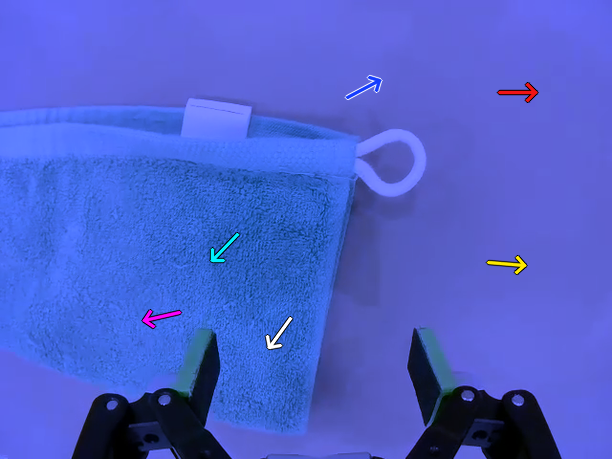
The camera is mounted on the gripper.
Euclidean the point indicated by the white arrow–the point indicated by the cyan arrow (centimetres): 5.6
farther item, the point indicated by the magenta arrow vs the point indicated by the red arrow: point indicated by the magenta arrow
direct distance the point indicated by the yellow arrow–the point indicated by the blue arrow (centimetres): 12.5
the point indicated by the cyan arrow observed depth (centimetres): 16.7
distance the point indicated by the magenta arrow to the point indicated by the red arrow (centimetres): 24.8
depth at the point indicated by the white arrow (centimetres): 17.9
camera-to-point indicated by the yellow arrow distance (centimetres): 16.6
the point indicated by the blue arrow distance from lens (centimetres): 14.7
